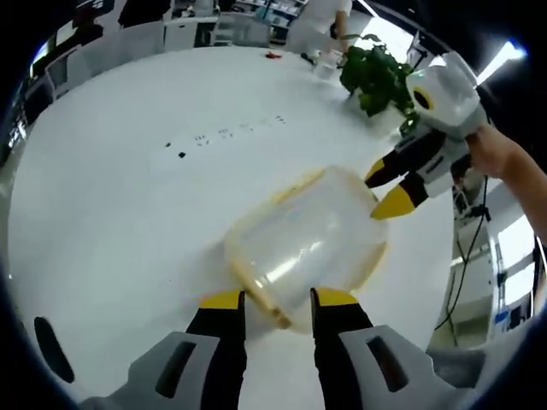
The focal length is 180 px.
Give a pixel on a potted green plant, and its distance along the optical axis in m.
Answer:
[372, 73], 0.348 m

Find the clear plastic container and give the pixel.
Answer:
(303, 239)

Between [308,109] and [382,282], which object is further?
[308,109]

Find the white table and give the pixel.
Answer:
(111, 222)

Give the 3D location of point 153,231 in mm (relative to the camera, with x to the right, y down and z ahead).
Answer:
(-140, 29, 167)

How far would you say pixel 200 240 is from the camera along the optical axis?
7.21 inches

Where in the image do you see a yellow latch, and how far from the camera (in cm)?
(261,295), 12.1 cm

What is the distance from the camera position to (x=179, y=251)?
0.169 m

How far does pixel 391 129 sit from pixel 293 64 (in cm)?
49.2

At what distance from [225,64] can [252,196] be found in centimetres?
48.5

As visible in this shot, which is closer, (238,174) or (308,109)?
(238,174)

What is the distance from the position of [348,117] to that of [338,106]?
0.184 ft

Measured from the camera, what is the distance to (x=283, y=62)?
0.579 m

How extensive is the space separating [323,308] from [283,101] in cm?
43.0

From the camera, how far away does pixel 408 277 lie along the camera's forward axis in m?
0.261

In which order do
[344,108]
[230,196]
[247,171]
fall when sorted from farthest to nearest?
[344,108], [247,171], [230,196]

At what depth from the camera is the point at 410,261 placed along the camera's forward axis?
280 millimetres

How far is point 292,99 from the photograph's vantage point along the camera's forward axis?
405 millimetres

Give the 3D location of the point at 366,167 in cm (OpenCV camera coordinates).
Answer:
(19.4, -8.3, 36.2)

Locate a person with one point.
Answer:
(320, 26)

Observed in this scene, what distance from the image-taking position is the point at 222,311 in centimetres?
7.9

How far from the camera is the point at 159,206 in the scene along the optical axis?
0.182 metres
